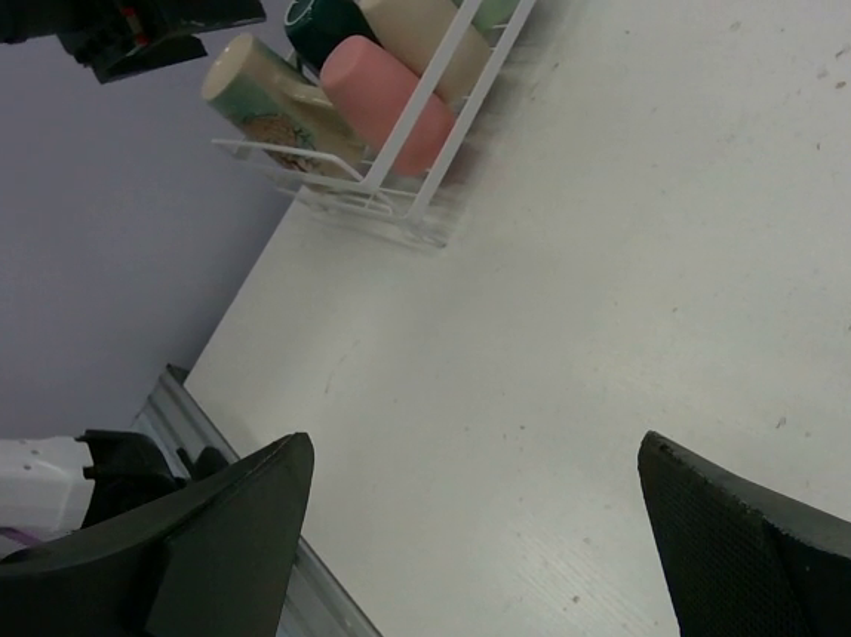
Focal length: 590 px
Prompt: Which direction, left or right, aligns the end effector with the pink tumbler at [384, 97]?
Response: Left

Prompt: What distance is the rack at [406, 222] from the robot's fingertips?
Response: 0.392 m

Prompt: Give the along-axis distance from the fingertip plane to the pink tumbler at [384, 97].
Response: 0.385 m

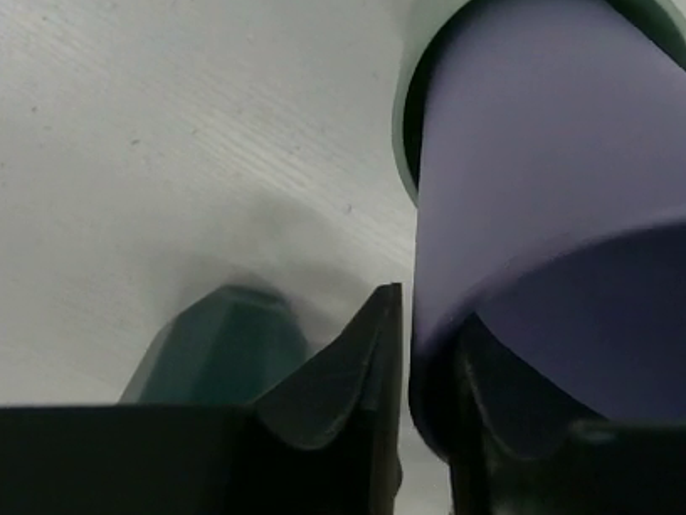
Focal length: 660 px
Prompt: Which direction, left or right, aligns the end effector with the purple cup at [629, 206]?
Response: Right

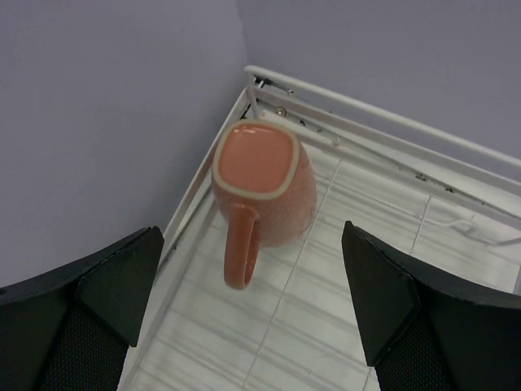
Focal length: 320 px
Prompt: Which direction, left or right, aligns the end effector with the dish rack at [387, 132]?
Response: Right

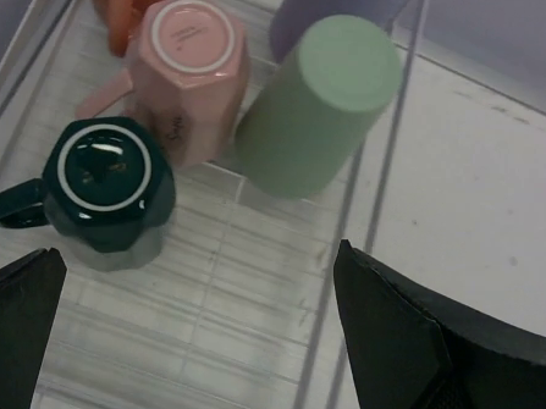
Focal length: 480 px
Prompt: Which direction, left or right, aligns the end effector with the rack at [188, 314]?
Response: Left

